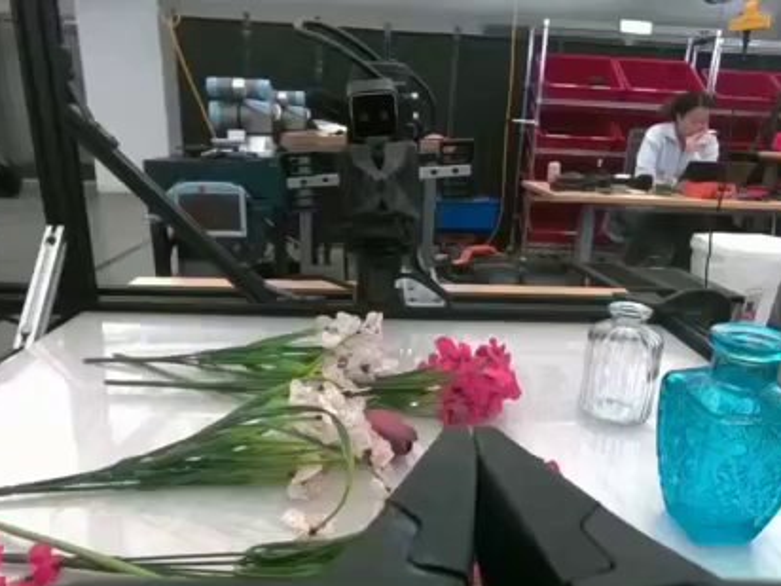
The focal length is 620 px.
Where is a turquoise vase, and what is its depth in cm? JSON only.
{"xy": [740, 427], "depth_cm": 33.3}
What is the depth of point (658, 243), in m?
3.26
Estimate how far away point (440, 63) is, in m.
4.21
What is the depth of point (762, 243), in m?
2.74
